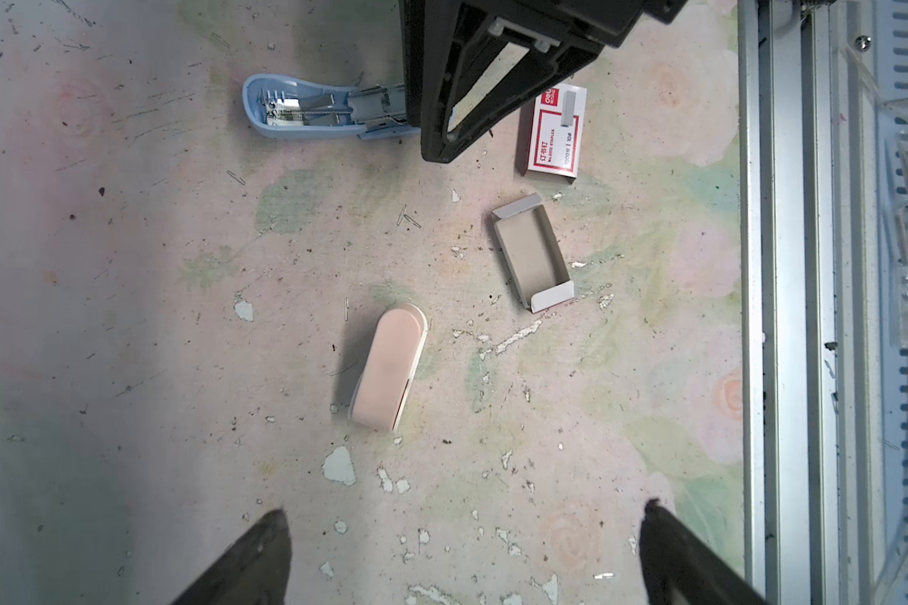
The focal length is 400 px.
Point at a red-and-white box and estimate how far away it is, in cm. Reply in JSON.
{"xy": [558, 110], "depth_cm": 23.5}
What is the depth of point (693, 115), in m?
0.256
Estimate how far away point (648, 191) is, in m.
0.251
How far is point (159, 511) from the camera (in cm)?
22.1
